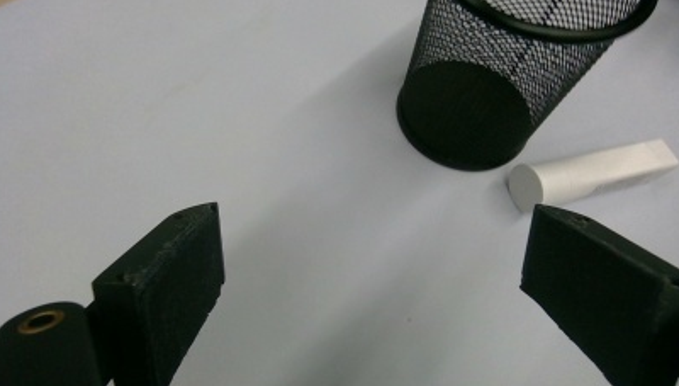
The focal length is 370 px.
Of the surface at (291, 46) and the surface at (151, 371), nearest the camera position is the surface at (151, 371).
